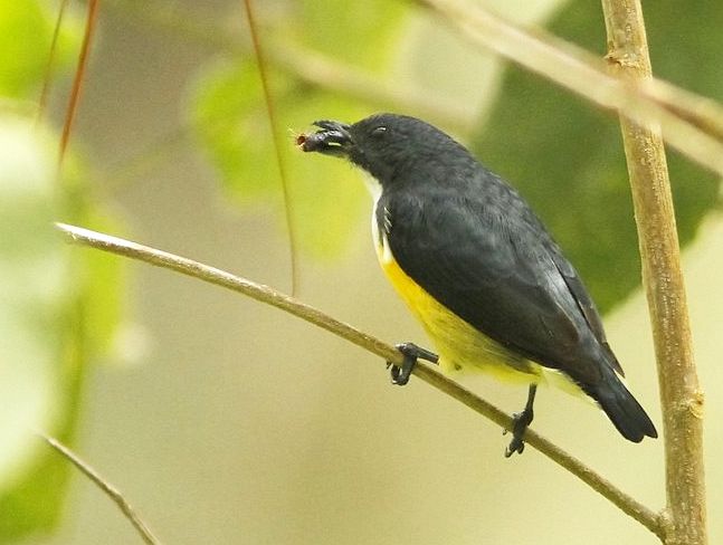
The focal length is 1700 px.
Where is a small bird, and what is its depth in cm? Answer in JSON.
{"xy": [478, 268], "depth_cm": 37.2}
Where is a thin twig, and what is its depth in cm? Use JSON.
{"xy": [364, 344], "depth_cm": 31.8}
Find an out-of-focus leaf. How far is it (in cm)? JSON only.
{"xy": [257, 158], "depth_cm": 43.4}
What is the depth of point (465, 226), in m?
0.384
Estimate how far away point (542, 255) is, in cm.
38.2
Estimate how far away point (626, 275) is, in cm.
35.1
